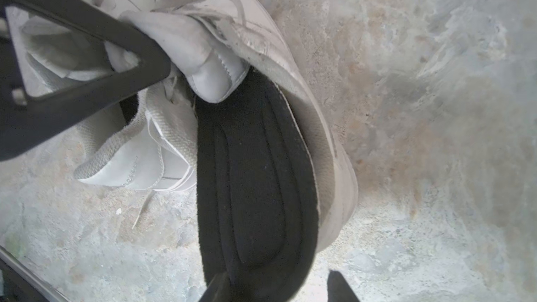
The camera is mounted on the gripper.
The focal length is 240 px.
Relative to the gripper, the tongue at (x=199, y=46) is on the left.
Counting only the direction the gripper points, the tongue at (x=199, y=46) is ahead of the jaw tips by 7.9 centimeters.
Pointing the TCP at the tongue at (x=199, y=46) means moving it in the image up.
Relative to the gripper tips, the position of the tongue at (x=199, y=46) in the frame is higher.
